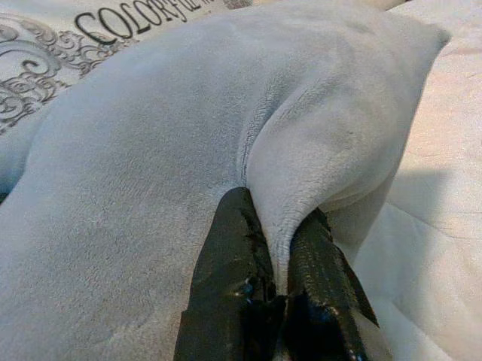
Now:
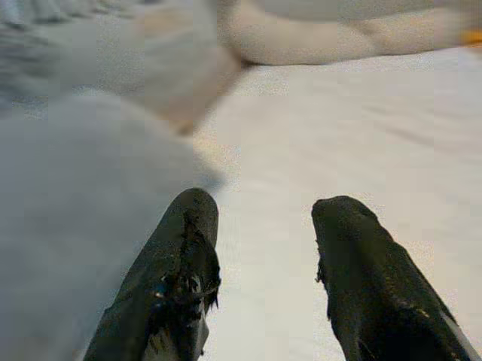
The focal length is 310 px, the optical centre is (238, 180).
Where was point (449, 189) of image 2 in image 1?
out of view
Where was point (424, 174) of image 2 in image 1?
out of view
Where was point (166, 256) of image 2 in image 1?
on the gripper
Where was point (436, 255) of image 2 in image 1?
out of view
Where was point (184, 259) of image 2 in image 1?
on the gripper
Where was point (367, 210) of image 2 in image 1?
on the gripper
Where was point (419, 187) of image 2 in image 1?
out of view
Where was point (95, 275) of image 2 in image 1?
hidden
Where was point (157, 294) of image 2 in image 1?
on the gripper
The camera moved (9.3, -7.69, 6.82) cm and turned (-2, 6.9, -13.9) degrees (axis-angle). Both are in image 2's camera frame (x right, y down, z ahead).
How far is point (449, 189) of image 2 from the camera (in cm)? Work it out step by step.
Match in image 1: out of view, so can't triangulate
Depth ≈ 42.0 cm
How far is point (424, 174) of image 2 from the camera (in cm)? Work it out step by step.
Match in image 1: out of view, so can't triangulate
Depth ≈ 45.6 cm
